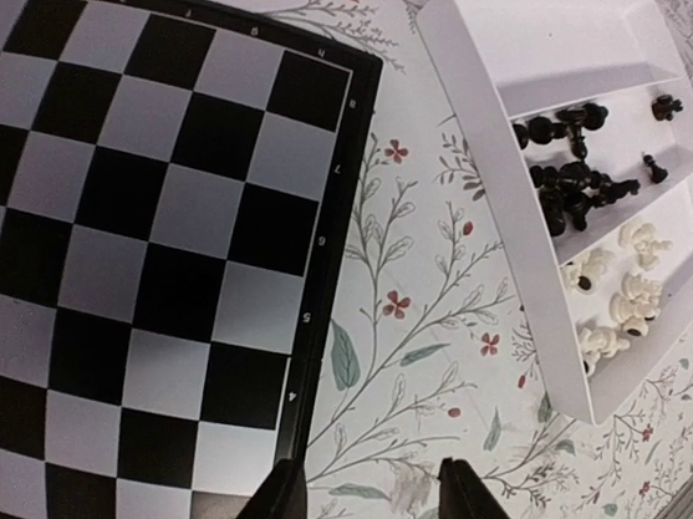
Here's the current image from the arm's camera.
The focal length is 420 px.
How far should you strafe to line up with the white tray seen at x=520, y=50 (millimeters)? Approximately 96 mm right.
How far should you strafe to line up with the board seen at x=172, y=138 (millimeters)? Approximately 79 mm left.
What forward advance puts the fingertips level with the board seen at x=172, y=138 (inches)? Approx. 3.7 in.
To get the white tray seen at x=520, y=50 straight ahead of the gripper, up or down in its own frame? Go up.
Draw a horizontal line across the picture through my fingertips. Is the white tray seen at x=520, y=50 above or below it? The white tray seen at x=520, y=50 appears above the fingertips in the picture.
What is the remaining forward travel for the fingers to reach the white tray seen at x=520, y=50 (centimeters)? The white tray seen at x=520, y=50 is 21.6 cm ahead.
